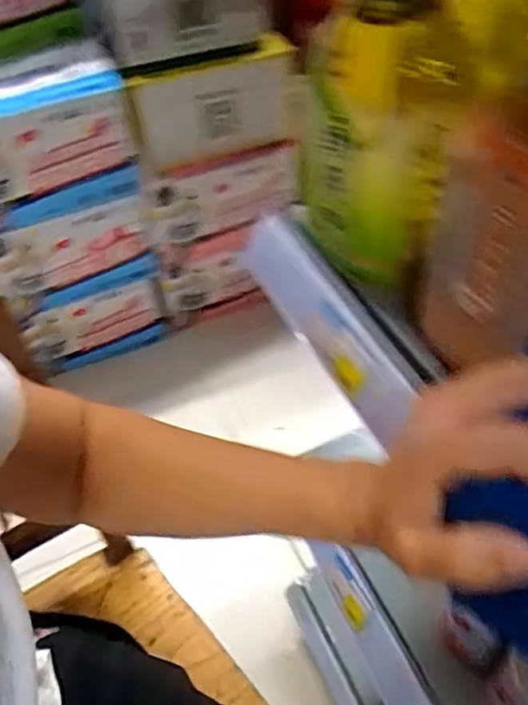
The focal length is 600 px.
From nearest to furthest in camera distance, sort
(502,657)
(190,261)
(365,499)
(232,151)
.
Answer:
(365,499) < (502,657) < (232,151) < (190,261)

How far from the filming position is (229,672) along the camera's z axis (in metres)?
0.620

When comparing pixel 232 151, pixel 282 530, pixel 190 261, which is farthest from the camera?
pixel 190 261

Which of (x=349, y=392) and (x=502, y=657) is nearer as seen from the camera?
(x=349, y=392)

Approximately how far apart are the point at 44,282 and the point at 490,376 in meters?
1.195

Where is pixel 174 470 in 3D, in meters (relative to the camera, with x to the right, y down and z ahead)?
(-0.054, 0.071, 0.362)

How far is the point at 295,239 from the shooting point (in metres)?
0.447

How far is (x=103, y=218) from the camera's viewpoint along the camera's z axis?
4.214 ft

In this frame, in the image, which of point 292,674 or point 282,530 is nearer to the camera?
point 282,530

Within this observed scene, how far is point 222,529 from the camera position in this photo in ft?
1.184

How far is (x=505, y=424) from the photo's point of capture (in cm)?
24.0

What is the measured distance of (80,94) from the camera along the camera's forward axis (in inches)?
43.37

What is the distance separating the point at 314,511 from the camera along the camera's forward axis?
1.056 feet

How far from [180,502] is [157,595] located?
39.2cm

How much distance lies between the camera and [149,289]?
1.475m

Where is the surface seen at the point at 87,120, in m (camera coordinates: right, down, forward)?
(-0.323, -0.424, 1.088)

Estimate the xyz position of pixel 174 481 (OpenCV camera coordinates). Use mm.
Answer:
(-54, 77, 360)

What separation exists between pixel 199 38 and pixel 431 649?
1088 mm

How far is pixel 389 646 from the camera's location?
0.598 metres

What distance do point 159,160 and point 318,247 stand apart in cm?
92.5

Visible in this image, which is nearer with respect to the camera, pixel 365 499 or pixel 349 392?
pixel 365 499

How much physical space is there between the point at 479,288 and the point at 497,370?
0.163 ft

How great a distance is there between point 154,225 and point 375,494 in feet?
3.819
